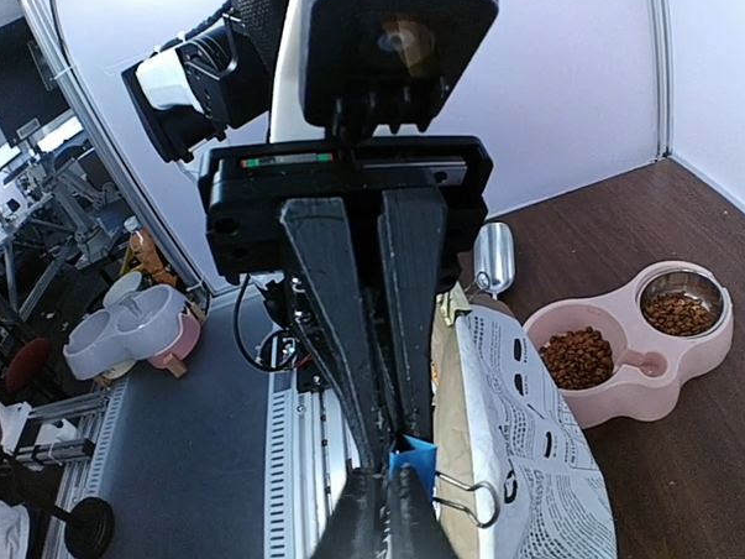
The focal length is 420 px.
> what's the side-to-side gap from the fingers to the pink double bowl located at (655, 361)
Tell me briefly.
11.8in to the right, more or less.
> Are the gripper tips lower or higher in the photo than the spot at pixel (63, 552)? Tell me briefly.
In the photo, the gripper tips appear higher than the spot at pixel (63, 552).
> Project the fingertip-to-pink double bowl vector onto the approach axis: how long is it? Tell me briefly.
9.5in forward.
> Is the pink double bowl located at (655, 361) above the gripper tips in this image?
Yes.
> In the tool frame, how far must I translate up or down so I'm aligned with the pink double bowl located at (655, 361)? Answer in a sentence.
Move the gripper 6.6in down.
